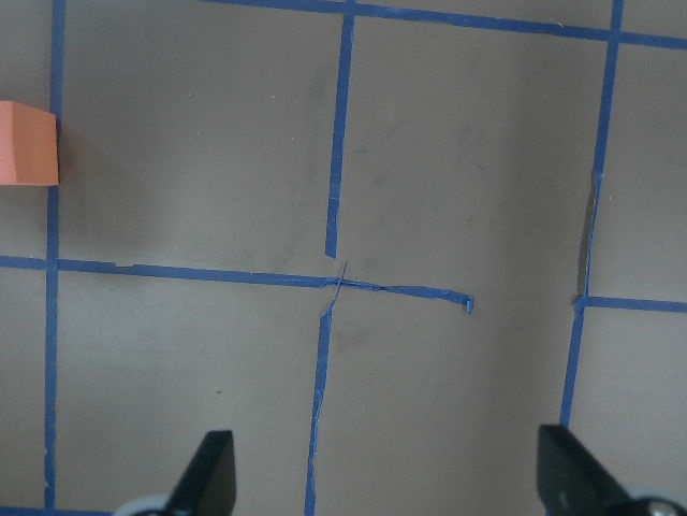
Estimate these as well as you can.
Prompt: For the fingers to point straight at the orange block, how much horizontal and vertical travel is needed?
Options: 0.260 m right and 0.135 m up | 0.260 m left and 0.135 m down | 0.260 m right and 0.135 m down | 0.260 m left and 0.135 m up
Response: 0.260 m left and 0.135 m up

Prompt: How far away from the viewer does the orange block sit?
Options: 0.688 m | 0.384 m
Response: 0.384 m

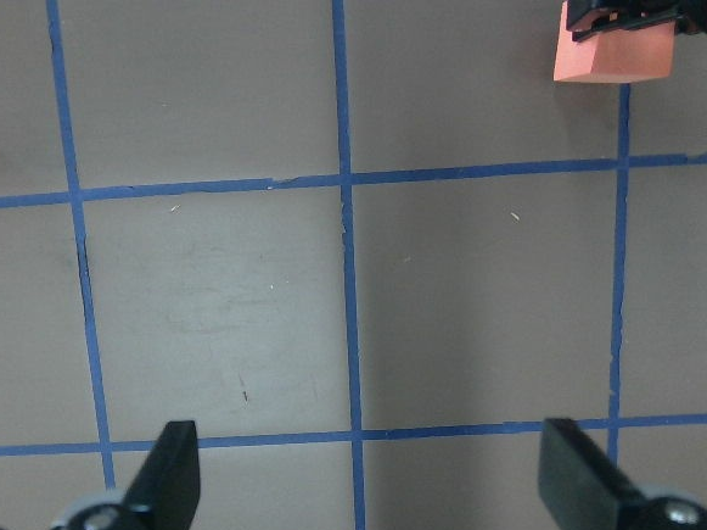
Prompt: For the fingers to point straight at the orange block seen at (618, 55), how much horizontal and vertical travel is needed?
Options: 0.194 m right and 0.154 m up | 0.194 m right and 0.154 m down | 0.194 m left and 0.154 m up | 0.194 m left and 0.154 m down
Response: 0.194 m right and 0.154 m up

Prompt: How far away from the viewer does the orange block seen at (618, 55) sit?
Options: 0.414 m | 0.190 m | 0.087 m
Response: 0.414 m

